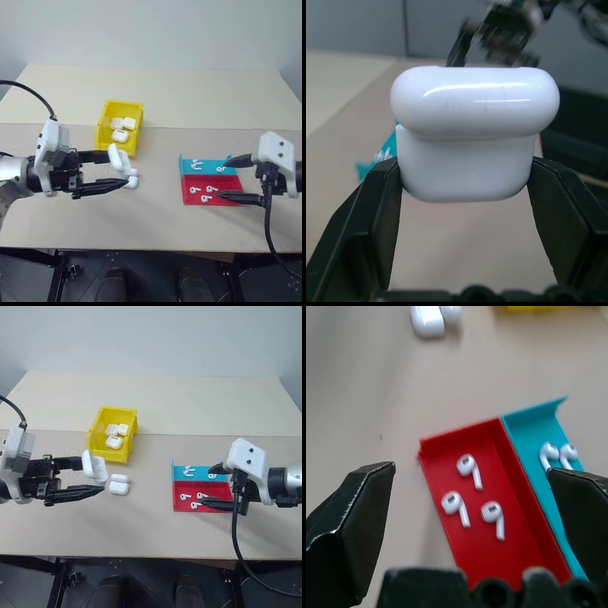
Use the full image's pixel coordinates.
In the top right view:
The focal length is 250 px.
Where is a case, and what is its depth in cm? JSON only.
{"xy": [474, 132], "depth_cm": 7.4}
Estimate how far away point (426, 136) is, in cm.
7.7
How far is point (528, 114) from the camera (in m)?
0.071
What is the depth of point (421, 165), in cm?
8.5
